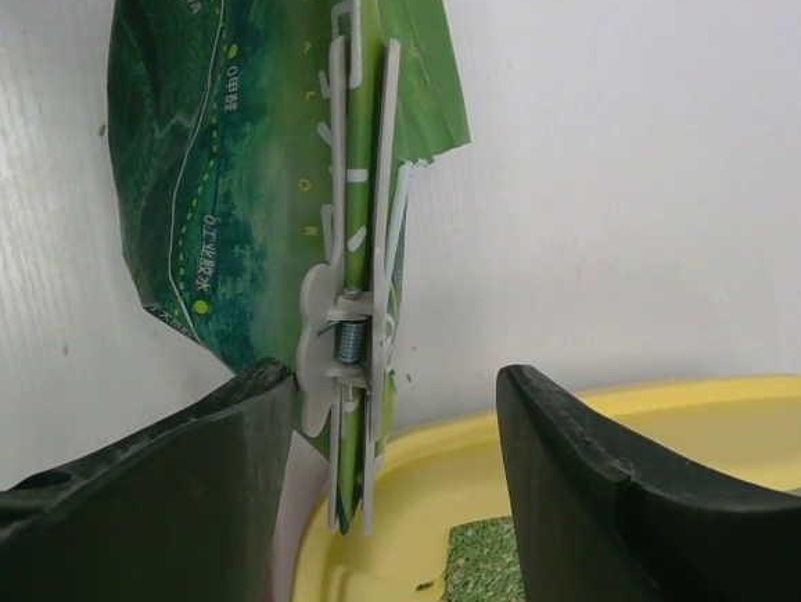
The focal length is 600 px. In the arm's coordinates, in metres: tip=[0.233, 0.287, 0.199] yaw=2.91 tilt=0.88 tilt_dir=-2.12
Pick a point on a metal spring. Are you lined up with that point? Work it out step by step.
Metal spring: pixel (349, 337)
Where the gripper would land, going straight down: (381, 366)
Gap right in the image ≈ -0.007 m
Gap up in the image ≈ 0.008 m
Image right, in the arm's axes = (cos(yaw), sin(yaw)) = (cos(2.91), sin(2.91)) = (-0.973, 0.230)
Image up, in the arm's axes = (-sin(yaw), cos(yaw)) = (-0.230, -0.973)
Move = gap right × image right + gap up × image up = -0.007 × (-0.973, 0.230) + 0.008 × (-0.230, -0.973) = (0.005, -0.009) m
Goal = tip + move = (0.233, 0.287) + (0.005, -0.009) = (0.238, 0.278) m
Length of the move = √(0.005² + (-0.009)²) = 0.010 m
Lined up (within 0.02 m)? 0.010 < 0.02, so yes
